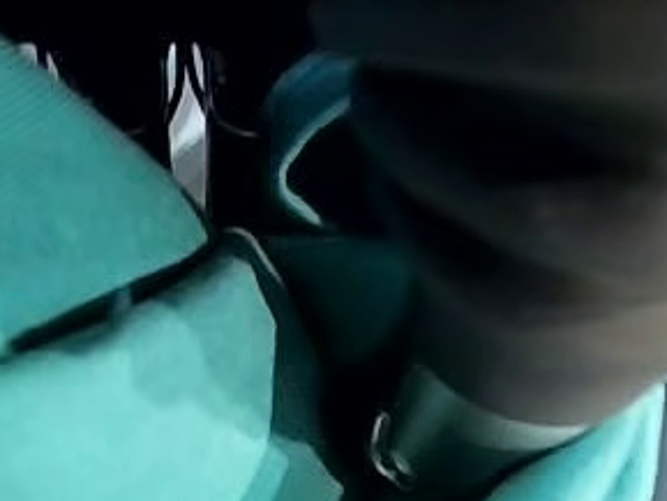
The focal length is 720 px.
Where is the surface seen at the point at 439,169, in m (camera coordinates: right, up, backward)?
(0.009, 0.007, -0.068)

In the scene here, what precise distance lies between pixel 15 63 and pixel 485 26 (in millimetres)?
46

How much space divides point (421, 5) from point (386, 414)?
0.161ft

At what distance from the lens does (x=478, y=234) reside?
7.2 centimetres

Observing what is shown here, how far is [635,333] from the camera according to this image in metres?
0.070

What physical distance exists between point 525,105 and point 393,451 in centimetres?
4.7

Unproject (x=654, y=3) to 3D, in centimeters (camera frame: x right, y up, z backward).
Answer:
(1.8, 1.4, -4.8)

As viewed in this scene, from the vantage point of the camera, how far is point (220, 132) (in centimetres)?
12.0

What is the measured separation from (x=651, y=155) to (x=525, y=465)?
4.6 centimetres

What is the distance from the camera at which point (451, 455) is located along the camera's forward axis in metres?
0.089

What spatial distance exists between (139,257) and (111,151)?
0.041 feet

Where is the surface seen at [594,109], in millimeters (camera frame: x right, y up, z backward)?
(18, 10, -58)

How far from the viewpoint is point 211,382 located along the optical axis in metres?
0.074

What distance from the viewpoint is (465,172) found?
65mm

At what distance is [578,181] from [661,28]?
1.5cm

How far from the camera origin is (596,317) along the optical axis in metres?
0.069

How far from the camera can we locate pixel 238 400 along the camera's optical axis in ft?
0.252

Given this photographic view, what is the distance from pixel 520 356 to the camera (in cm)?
7.8
